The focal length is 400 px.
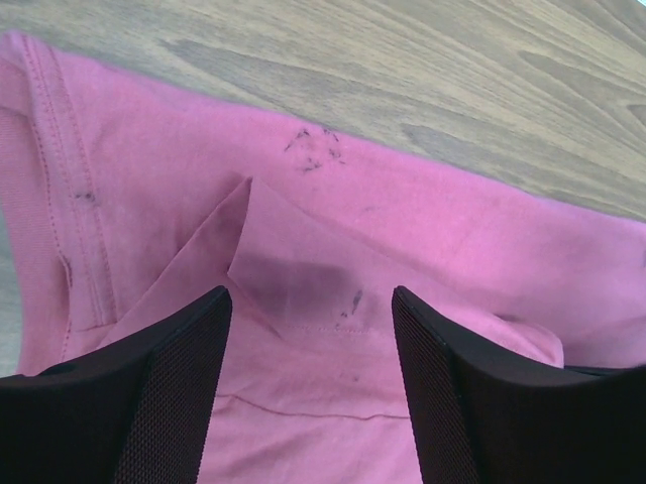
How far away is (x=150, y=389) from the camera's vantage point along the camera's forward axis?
8.3 centimetres

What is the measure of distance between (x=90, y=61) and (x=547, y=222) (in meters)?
0.248

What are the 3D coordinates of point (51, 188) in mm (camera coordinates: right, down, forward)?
(-113, -25, 161)

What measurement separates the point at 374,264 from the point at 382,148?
0.060 metres

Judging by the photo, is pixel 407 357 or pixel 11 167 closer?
pixel 407 357

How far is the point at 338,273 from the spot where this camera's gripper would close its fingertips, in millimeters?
48

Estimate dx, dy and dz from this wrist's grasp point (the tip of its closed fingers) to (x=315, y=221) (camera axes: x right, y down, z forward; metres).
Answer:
(0.001, -0.029, 0.046)

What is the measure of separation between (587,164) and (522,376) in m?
0.252

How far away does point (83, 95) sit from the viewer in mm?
143

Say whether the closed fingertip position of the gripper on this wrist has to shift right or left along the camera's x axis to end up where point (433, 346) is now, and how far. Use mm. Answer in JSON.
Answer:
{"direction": "right", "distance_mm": 31}

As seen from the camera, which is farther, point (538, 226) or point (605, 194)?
point (605, 194)

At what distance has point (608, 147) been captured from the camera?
0.265 metres

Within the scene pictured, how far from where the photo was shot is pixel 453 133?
0.737ft

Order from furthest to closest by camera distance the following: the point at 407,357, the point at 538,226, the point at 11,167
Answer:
the point at 538,226 → the point at 11,167 → the point at 407,357

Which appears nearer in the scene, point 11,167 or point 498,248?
point 11,167

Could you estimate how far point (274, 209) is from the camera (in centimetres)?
18.2

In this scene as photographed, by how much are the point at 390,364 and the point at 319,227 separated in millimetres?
90

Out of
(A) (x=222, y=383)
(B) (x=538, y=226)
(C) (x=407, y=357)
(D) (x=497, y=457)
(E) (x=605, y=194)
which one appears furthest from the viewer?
(E) (x=605, y=194)

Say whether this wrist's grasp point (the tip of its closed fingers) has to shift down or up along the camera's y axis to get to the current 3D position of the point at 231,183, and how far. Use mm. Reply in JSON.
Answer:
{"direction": "up", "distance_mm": 46}

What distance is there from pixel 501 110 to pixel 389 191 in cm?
9.1

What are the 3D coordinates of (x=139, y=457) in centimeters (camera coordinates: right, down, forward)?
(-3.7, 4.2, 7.8)

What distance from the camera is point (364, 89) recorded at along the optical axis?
20.4 centimetres

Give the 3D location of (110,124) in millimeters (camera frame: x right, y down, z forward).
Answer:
(-83, -47, 150)

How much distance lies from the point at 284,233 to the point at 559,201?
17.7cm

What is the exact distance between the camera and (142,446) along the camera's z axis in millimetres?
79

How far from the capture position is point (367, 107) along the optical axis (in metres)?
0.205

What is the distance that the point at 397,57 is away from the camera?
0.683 feet
